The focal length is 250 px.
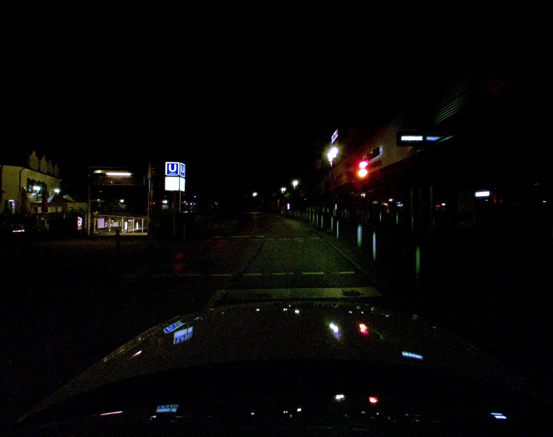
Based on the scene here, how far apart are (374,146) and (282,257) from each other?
340 inches

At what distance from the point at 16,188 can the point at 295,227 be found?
39.1m

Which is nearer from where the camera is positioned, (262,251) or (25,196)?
(262,251)

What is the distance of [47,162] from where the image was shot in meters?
47.8

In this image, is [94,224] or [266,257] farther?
[94,224]

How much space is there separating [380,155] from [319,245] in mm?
5799

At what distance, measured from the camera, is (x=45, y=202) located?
116 feet

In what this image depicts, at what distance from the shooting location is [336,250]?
8618mm

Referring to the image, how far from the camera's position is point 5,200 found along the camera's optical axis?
33.8m

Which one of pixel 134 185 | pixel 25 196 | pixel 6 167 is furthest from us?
pixel 6 167

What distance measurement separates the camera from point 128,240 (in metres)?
12.1

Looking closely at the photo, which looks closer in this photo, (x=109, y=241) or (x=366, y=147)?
(x=109, y=241)

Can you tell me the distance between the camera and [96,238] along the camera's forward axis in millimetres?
12703

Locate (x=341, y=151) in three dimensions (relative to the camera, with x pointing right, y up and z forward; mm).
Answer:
(5958, 5884, 22089)

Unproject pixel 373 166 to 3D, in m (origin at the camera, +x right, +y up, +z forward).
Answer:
(5.15, 2.71, 12.93)

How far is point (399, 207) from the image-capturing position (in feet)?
44.1

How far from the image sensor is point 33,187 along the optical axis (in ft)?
130

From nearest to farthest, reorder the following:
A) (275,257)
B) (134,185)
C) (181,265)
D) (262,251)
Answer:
(181,265) → (275,257) → (262,251) → (134,185)

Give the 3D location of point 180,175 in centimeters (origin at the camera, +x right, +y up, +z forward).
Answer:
(-488, 220, 1332)

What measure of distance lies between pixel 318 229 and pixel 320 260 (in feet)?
26.7

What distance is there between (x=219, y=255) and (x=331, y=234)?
6.52 metres

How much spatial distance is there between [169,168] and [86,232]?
19.2 ft

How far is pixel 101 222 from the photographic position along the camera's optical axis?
565 inches
